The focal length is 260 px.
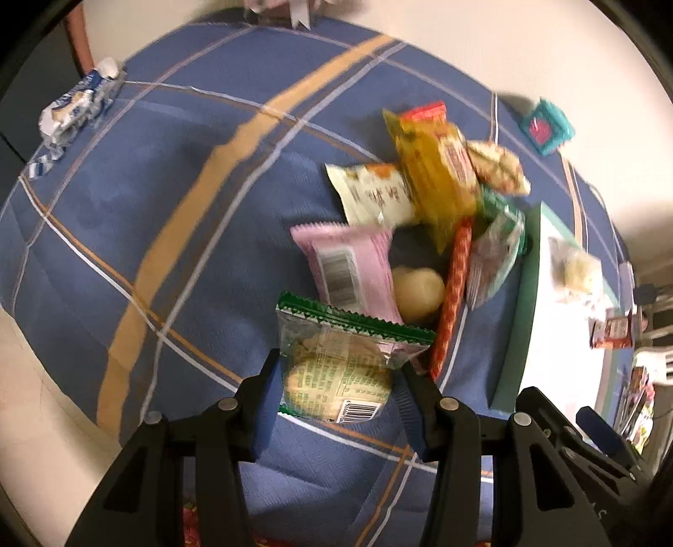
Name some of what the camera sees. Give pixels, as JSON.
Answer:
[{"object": "green-edged clear cookie packet", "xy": [337, 362]}]

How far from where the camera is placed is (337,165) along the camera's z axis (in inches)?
7.75

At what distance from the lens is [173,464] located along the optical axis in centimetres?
5.3

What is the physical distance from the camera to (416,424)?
0.248ft

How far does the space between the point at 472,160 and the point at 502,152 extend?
0.100ft

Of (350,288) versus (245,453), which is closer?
(245,453)

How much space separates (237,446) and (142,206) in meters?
0.196

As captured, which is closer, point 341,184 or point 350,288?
point 350,288

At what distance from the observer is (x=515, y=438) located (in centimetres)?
5.4

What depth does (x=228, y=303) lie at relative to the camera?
0.157 m

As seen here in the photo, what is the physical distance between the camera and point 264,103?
0.202 m

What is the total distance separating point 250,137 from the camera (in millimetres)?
189

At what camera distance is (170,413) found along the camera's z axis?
13.2 cm

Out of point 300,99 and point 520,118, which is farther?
point 520,118

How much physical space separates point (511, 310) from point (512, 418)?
0.570 ft

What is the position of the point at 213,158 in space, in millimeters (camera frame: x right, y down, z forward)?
(-102, -109, 178)

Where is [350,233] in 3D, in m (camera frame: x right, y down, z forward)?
(0.009, -0.033, 0.150)

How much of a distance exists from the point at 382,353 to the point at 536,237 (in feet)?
0.741
